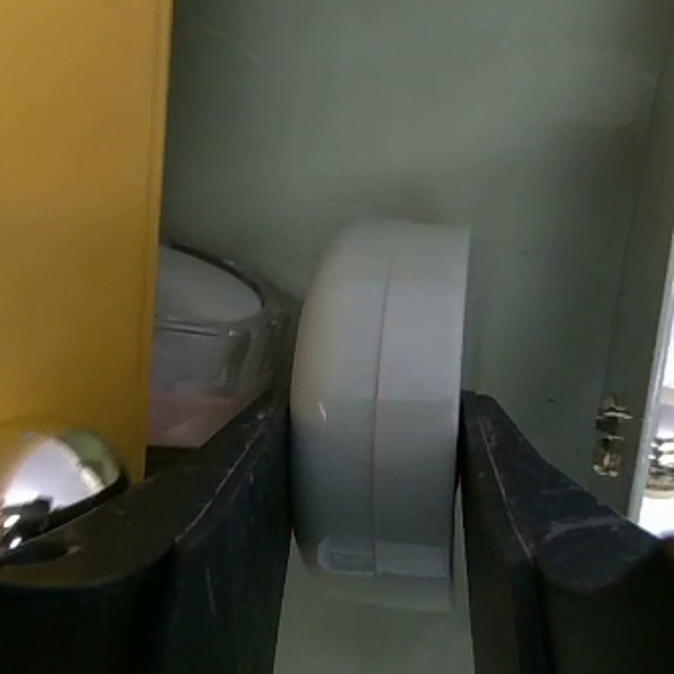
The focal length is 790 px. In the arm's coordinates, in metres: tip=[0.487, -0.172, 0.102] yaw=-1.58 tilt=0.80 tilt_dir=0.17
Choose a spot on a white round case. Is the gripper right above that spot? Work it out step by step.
White round case: at (379, 385)
Going straight down, the gripper lands at: (379, 410)
Error right in the image ≈ 0.004 m
Error up in the image ≈ 0.008 m
Image right, in the arm's axes = (cos(yaw), sin(yaw)) = (cos(-1.58), sin(-1.58)) = (-0.009, -1.000)
Image up, in the arm's axes = (-sin(yaw), cos(yaw)) = (1.000, -0.009)
Move = error right × image right + error up × image up = 0.004 × (-0.009, -1.000) + 0.008 × (1.000, -0.009) = (0.008, -0.004) m
Goal = tip + move = (0.487, -0.172) + (0.008, -0.004) = (0.495, -0.176) m
Distance to move = √(0.008² + (-0.004)²) = 0.009 m
Lined up (within 0.02 m)? 0.009 < 0.02, so yes
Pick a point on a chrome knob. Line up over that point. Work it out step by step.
Chrome knob: at (31, 485)
Going straight down, the gripper lands at: (379, 410)
Error right in the image ≈ -0.032 m
Error up in the image ≈ 0.001 m
Image right, in the arm's axes = (cos(yaw), sin(yaw)) = (cos(-1.58), sin(-1.58)) = (-0.009, -1.000)
Image up, in the arm's axes = (-sin(yaw), cos(yaw)) = (1.000, -0.009)
Move = error right × image right + error up × image up = -0.032 × (-0.009, -1.000) + 0.001 × (1.000, -0.009) = (0.001, 0.032) m
Goal = tip + move = (0.487, -0.172) + (0.001, 0.032) = (0.488, -0.140) m
Distance to move = √(0.001² + 0.032²) = 0.032 m
Lined up already (within 0.02 m)? 0.032 ≥ 0.02, so no
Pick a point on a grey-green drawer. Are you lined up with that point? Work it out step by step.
Grey-green drawer: at (443, 33)
Going straight down, the gripper lands at: (379, 410)
Error right in the image ≈ 0.002 m
Error up in the image ≈ 0.086 m
Image right, in the arm's axes = (cos(yaw), sin(yaw)) = (cos(-1.58), sin(-1.58)) = (-0.009, -1.000)
Image up, in the arm's axes = (-sin(yaw), cos(yaw)) = (1.000, -0.009)
Move = error right × image right + error up × image up = 0.002 × (-0.009, -1.000) + 0.086 × (1.000, -0.009) = (0.086, -0.003) m
Goal = tip + move = (0.487, -0.172) + (0.086, -0.003) = (0.573, -0.175) m
Distance to move = √(0.086² + (-0.003)²) = 0.086 m
Lined up (within 0.02 m)? 0.086 ≥ 0.02, so no
